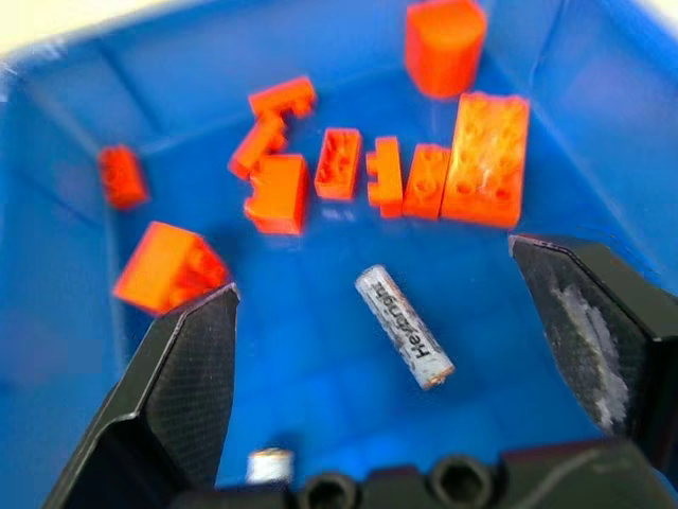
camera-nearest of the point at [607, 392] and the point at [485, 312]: point at [607, 392]
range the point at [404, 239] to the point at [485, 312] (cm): 4.3
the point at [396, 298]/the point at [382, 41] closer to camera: point at [396, 298]
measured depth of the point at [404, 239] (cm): 17.2
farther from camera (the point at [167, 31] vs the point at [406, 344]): point at [167, 31]
